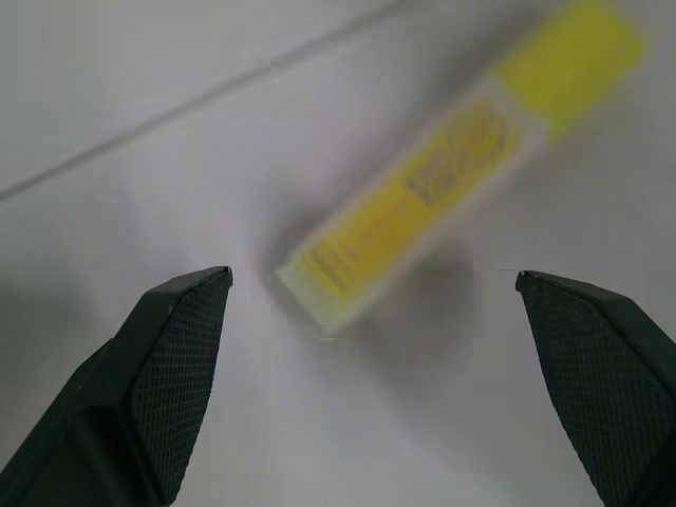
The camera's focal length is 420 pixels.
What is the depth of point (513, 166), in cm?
10.8
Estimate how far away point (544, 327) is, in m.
0.090
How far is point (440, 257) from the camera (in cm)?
11.9
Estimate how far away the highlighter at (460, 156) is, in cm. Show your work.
Actual size ≈ 2.3 cm
Opposite edges: (433, 125), (489, 189)
Apparent size = √((489 − 433)² + (189 − 125)²) = 85 px
Distance from the camera = focal length × actual size ÷ apparent size = 420 × 2.3 ÷ 85 = 11.4 cm
